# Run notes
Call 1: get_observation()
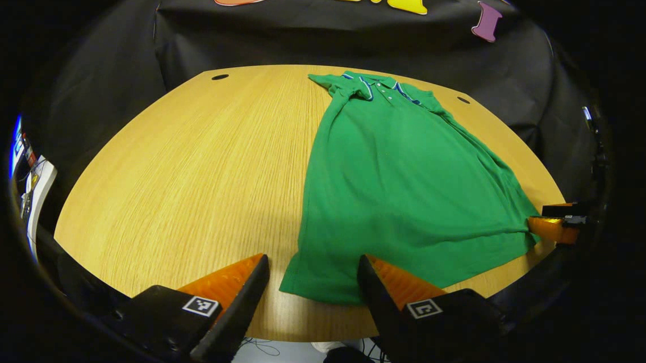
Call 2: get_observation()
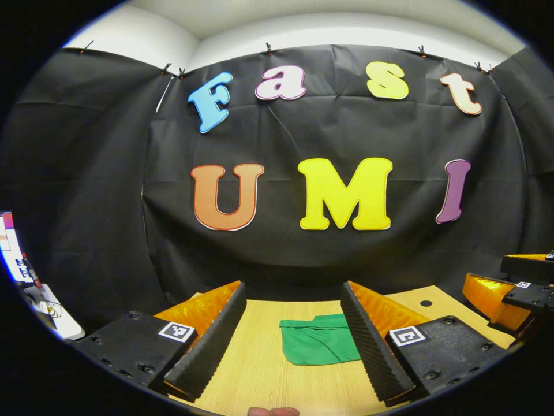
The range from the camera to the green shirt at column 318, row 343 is 0.40 m.
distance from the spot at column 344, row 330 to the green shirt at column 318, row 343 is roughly 0.10 m
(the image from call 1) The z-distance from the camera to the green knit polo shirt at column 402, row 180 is 0.20 m.
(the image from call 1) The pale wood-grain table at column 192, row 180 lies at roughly 0.17 m from the camera.
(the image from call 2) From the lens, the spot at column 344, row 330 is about 0.44 m away.
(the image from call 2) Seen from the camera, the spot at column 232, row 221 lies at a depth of 0.64 m.
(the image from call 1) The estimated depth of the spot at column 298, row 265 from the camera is 0.13 m.
